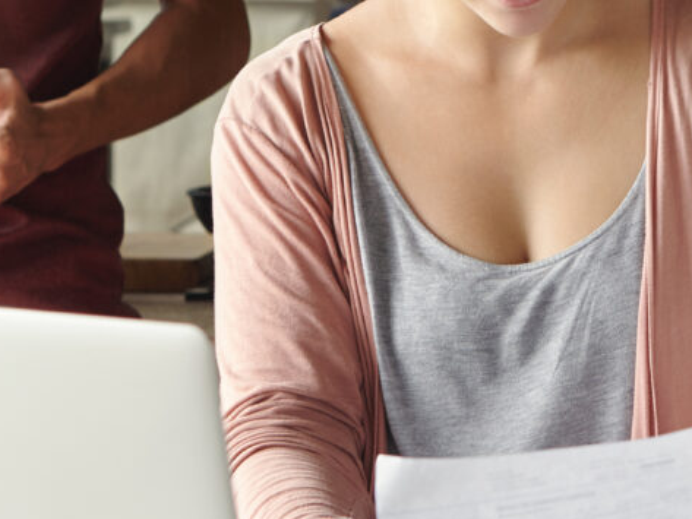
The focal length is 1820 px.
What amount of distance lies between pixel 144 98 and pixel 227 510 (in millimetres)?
963

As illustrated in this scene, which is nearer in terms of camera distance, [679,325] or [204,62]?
[679,325]

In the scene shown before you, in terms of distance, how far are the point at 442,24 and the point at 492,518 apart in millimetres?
521

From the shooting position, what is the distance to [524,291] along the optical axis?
1.34 metres

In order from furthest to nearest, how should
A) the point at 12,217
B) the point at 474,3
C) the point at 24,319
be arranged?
the point at 12,217
the point at 474,3
the point at 24,319

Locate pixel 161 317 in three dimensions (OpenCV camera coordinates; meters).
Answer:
(-0.21, 0.07, 2.18)

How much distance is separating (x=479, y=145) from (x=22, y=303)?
0.56m

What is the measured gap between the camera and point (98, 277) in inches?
71.9

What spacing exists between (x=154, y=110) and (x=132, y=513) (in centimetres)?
95

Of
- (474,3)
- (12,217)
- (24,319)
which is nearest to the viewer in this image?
(24,319)

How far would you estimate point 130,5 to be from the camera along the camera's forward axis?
3.73 m

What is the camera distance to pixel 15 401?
0.90 metres

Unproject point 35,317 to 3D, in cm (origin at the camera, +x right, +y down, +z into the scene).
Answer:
(-15, 3, 89)

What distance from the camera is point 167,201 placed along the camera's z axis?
3744 mm

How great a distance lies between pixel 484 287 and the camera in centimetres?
135

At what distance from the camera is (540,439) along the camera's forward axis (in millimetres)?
1340

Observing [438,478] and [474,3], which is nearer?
[438,478]

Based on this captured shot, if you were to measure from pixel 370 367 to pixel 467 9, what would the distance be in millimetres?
285

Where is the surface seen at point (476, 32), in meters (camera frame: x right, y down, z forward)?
(0.10, -0.18, 1.40)

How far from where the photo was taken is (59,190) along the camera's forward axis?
179 centimetres

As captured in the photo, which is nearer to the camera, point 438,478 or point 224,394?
point 438,478

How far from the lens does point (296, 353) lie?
132 centimetres

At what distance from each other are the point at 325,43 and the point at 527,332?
0.28 m
